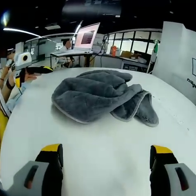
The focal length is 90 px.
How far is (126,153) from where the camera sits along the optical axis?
0.137 metres

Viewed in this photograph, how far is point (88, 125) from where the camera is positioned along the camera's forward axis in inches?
7.55

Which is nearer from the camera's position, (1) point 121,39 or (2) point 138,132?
(2) point 138,132

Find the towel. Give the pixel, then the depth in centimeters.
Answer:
[102, 100], 16.3 centimeters

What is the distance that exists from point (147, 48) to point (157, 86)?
136.98 inches

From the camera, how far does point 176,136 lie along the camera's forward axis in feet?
0.519

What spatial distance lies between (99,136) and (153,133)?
14.2 centimetres

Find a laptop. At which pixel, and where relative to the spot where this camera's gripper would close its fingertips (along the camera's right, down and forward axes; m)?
[85,38], offset (-0.137, -0.559, 0.466)

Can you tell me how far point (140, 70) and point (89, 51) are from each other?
2.184 metres

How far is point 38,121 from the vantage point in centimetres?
17.9

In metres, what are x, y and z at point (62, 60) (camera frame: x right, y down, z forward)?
(-1.318, -1.380, 2.772)

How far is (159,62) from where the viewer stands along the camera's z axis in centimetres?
196.0

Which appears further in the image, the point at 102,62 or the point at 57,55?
the point at 102,62

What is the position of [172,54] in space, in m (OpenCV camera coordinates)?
(2.028, -1.324, 1.497)

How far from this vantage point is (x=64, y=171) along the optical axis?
9.7cm

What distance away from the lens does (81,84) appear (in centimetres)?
19.8

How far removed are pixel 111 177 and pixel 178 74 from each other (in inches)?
106.82

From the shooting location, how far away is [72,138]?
15.7cm

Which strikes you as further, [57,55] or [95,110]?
[57,55]
